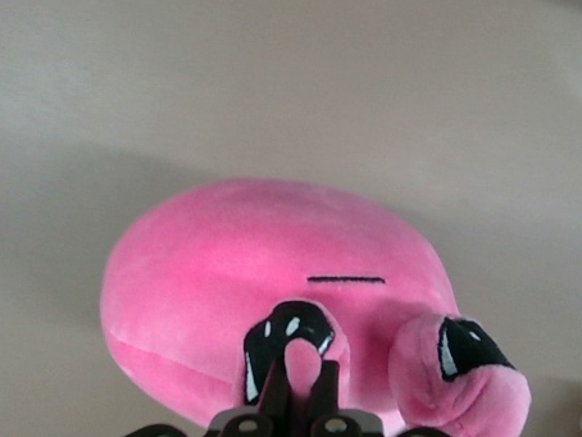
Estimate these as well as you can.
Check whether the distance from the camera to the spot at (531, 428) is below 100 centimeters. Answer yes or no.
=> Yes.
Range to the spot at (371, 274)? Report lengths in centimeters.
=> Around 21.0 centimeters.
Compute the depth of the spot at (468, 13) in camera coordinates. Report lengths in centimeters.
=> Around 46.5 centimeters.
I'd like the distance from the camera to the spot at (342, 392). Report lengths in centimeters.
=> Around 17.2 centimeters.
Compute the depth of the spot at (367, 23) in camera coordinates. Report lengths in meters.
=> Around 0.452 meters.
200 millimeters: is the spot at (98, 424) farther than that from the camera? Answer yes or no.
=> Yes.
